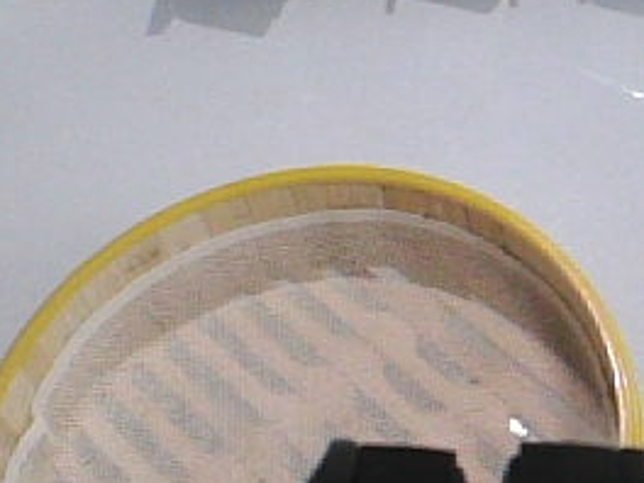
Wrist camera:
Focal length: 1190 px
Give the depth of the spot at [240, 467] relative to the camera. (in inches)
Roughly 17.1in.
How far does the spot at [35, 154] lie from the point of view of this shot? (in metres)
Depth: 0.583m.
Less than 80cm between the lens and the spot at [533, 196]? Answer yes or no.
Yes.
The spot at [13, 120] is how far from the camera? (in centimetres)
Approximately 60.1cm.
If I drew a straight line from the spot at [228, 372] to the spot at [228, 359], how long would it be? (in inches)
My estimate is 0.2in.
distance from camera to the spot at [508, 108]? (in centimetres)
Its depth is about 54.5cm.
